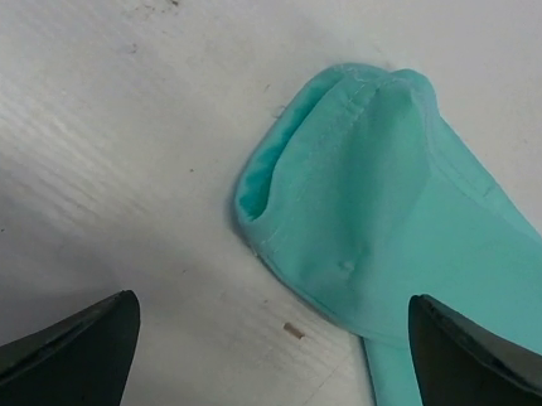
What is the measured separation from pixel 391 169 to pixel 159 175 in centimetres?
8.3

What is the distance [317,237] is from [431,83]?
0.318ft

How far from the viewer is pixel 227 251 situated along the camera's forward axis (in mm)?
174

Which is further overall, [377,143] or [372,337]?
[372,337]

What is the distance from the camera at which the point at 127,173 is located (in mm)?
156

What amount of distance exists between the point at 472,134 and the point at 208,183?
0.139 metres

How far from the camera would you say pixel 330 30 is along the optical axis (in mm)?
195

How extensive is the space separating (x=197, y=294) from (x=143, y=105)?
0.209ft

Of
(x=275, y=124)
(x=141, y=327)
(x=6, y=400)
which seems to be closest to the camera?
(x=6, y=400)

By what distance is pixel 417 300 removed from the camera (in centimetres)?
13.9

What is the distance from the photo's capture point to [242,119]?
17.6 cm

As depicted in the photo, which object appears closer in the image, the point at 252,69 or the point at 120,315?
the point at 120,315

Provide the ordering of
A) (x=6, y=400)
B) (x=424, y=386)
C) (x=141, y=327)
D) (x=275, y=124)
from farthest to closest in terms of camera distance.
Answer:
(x=275, y=124) → (x=141, y=327) → (x=424, y=386) → (x=6, y=400)

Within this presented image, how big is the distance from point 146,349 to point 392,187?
106mm

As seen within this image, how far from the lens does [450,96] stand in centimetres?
23.0

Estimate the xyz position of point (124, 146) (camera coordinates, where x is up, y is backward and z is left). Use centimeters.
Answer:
(1.7, -15.6, 4.5)

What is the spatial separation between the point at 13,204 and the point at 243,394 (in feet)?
0.328

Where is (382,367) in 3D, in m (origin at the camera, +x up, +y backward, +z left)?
(-0.070, -0.206, -0.048)

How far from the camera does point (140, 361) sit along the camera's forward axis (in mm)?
159

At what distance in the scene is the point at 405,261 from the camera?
0.682 ft

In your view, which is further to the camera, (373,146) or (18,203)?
(373,146)

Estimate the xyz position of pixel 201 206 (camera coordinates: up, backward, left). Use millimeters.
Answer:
(-1, -169, 23)

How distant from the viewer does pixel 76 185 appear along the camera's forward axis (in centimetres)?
14.9
